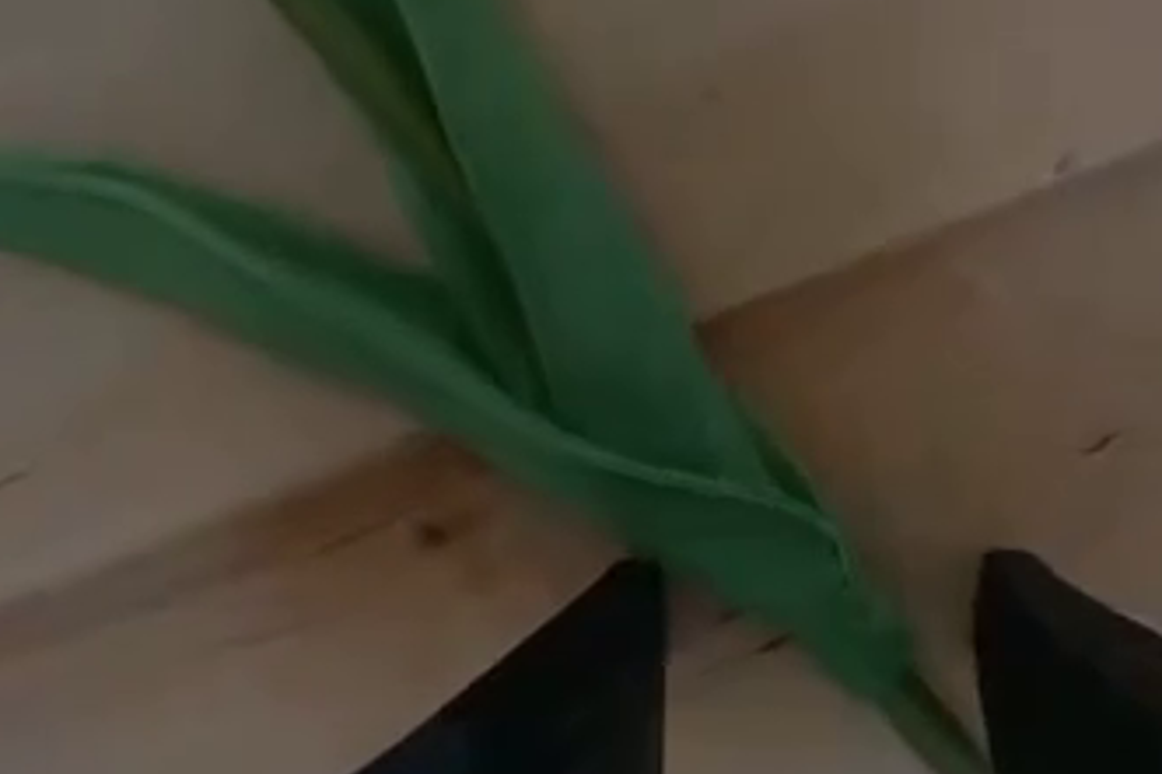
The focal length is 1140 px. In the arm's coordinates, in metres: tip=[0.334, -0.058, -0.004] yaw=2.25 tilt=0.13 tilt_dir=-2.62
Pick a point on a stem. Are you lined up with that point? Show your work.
Stem: pixel (789, 548)
Spot straight below the gripper: (829, 606)
Gap right in the picture ≈ -0.004 m
Gap up in the picture ≈ 0.007 m
Picture right, in the arm's axes = (cos(yaw), sin(yaw)) = (cos(2.25), sin(2.25)) = (-0.628, 0.778)
Picture up, in the arm's axes = (-sin(yaw), cos(yaw)) = (-0.778, -0.628)
Move = gap right × picture right + gap up × picture up = -0.004 × (-0.628, 0.778) + 0.007 × (-0.778, -0.628) = (-0.003, -0.008) m
Target = tip + move = (0.334, -0.058) + (-0.003, -0.008) = (0.331, -0.066) m
Distance to move = √((-0.003)² + (-0.008)²) = 0.009 m
Lined up (within 0.02 m)? 0.009 < 0.02, so yes
